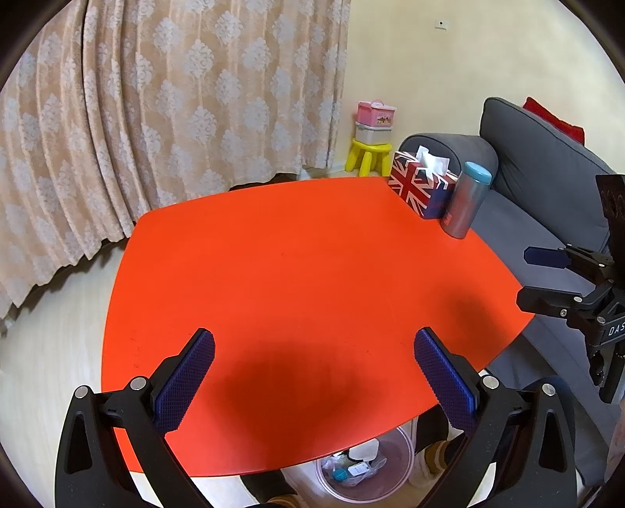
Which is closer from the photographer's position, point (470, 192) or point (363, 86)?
point (470, 192)

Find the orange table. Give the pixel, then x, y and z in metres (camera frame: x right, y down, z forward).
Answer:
(296, 273), at (-0.028, 0.013, 0.355)

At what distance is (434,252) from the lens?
1.358 feet

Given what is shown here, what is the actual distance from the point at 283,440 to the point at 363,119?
161.2cm

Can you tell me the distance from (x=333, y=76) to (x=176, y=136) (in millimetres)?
879

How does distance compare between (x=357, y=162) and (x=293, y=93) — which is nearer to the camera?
(x=293, y=93)

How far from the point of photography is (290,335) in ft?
0.930

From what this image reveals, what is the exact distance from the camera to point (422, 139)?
571 millimetres

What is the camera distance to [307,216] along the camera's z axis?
1.508ft

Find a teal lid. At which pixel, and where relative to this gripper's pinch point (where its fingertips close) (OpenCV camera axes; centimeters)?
(477, 172), offset (30.1, -20.6, 21.9)

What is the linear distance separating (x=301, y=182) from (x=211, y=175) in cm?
71.7

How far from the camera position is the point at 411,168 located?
48.1 centimetres

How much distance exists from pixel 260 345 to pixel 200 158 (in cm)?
102.9

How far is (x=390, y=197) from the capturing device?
547mm

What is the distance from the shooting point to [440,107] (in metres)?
1.103

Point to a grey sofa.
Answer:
(547,187)

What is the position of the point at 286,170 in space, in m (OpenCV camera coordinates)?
(-0.170, -0.551, 1.318)

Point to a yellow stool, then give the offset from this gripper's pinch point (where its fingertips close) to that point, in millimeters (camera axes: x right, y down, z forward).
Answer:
(369,154), offset (370, -787, 1366)

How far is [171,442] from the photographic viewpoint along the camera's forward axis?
0.556ft

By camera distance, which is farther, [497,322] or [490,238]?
[490,238]

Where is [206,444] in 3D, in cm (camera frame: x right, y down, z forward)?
(-11.3, 18.6, 17.8)

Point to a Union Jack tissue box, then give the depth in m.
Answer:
(422, 190), 0.465 m

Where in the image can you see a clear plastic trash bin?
(367, 471)
